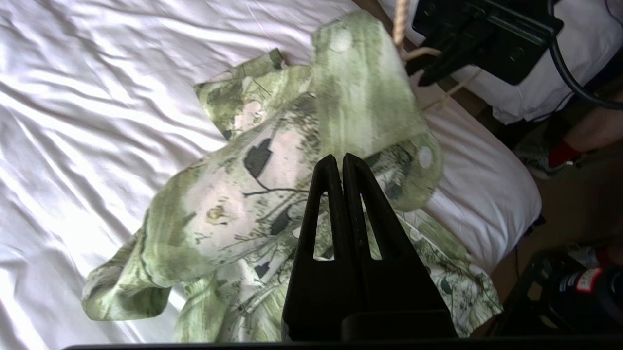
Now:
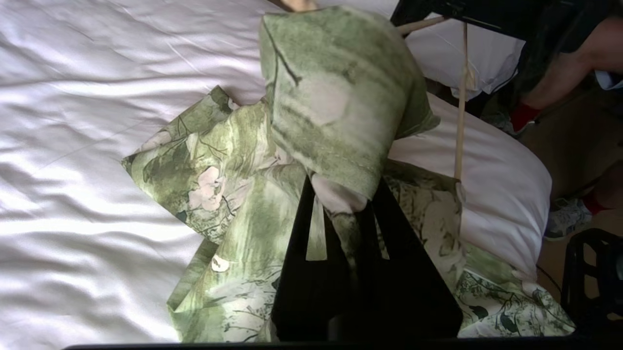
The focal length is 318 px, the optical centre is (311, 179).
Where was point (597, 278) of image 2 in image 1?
[543, 288]
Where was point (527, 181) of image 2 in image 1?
[512, 194]
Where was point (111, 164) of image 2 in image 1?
[186, 86]
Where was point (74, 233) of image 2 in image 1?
[151, 126]
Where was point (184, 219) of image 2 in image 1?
[228, 137]
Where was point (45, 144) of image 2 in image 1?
[145, 60]
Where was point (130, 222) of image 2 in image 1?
[189, 130]
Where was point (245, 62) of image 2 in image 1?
[303, 35]
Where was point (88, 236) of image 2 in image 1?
[160, 132]
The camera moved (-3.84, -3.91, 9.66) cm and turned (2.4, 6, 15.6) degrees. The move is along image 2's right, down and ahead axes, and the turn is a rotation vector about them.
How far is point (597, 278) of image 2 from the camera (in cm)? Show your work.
Match in image 1: (543, 288)
Lens distortion: small
With the camera's turn undone = (543, 288) rotated by (-2.4, -6, -15.6) degrees = (518, 236)
Shift in x = 518 - 597 = -79 px
Pixels from centre = 518 - 311 = 207 px
Depth = (focal length × move right - pixels from centre × move ahead) / shift = (318 × (-3.84) - 207 × 9.66) / (-79) = (-1221.12 - 1999.62) / (-79) = -3220.74 / (-79) = 40.8 cm
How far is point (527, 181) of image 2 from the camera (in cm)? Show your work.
Match in image 1: (512, 194)
Lens distortion: small
With the camera's turn undone = (512, 194) rotated by (-2.4, -6, -15.6) degrees = (467, 159)
Shift in x = 467 - 527 = -60 px
Pixels from centre = 467 - 311 = 156 px
Depth = (focal length × move right - pixels from centre × move ahead) / shift = (318 × (-3.84) - 156 × 9.66) / (-60) = (-1221.12 - 1506.96) / (-60) = -2728.08 / (-60) = 45.5 cm
